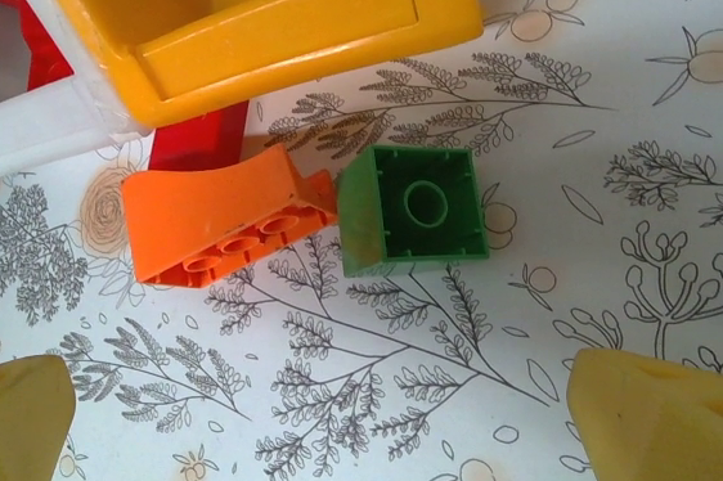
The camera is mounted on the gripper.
> Suppose two copies of the red lego @ [198, 140] slid sideways at the same speed in opposite directions. Which way, left or right, is the one that exits the photo last going?
Right.
> If a wipe transition reveals the image starting from the right edge, is the gripper revealed after or before the red lego @ [198, 140]?
Before.
> Moving from the curved orange lego @ [228, 214] to the green lego @ [414, 207], does the horizontal pixel coordinate increase?
Yes.
> A curtain drawn sideways across the camera's view hides the curved orange lego @ [228, 214] sooner than the green lego @ [414, 207]. Was it drawn from the left or right?
Left.
